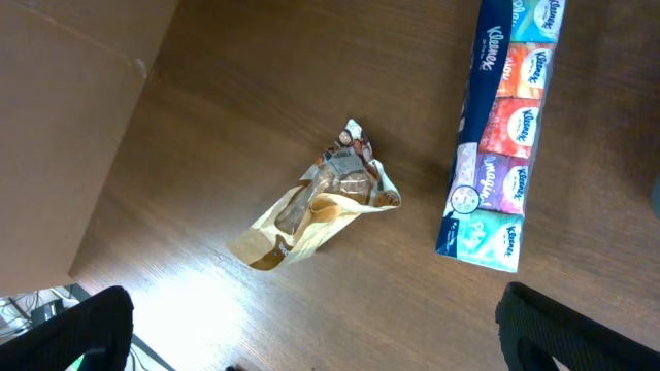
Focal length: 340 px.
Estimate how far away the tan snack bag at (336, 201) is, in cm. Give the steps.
Real size: about 17.4 cm
Endpoints: (271, 268), (377, 160)
Size in the image = sqrt((377 - 271)^2 + (268 - 160)^2) = 151 px
Distance from the camera = focal length * real size / size in the image = 340 * 17.4 / 151 = 39.2 cm
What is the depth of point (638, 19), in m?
0.33
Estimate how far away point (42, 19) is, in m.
0.41
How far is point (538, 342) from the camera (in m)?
0.07
